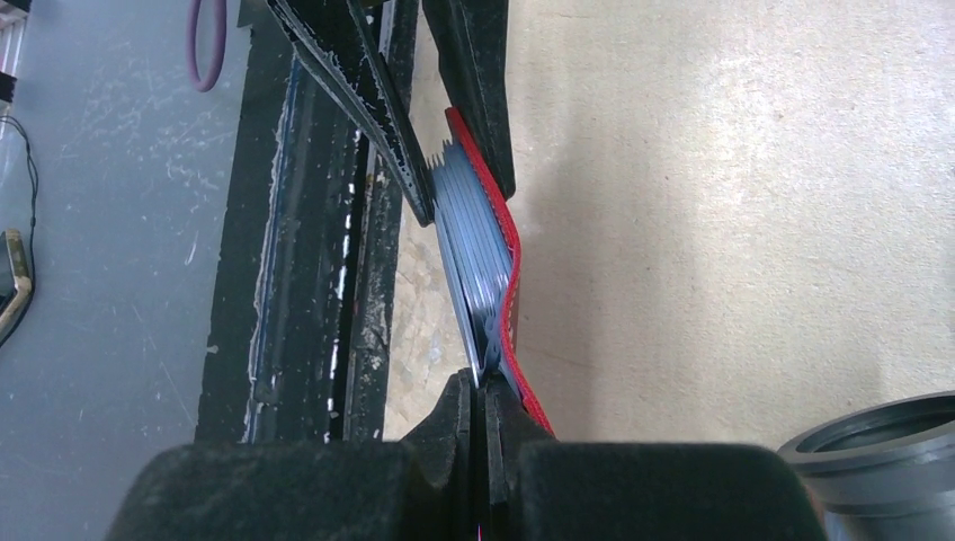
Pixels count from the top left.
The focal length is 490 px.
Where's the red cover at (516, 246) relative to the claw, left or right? Right.
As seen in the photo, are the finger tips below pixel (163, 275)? Yes.
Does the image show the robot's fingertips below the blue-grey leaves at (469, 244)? Yes.
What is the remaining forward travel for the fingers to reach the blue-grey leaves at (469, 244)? 0.03 m.
